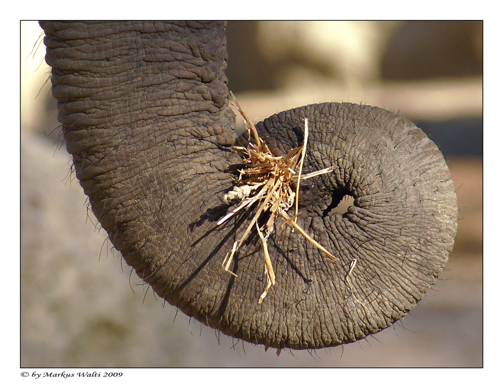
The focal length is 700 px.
Need depth of the bundle of dry straw from the camera. Roughly is fine.
60 cm
Estimate, in the real 3D scene, the distance from point (x=126, y=90) to the bundle of dry straw at (x=267, y=192). Roughly is fine.
15 cm
What's the depth to point (x=170, y=94)? Roughly is fine.
60 cm
How far away from the viewer does point (x=126, y=90) sit? Roughly is fine.
60 cm
What's the spatial distance between point (x=267, y=173) and point (x=170, y=94)? Roughly is fine.
11 cm
Point (x=117, y=35) — depth? Roughly is fine.
60 cm
I'd like the distance from the camera to point (x=267, y=173). Roughly is fine.
61 cm
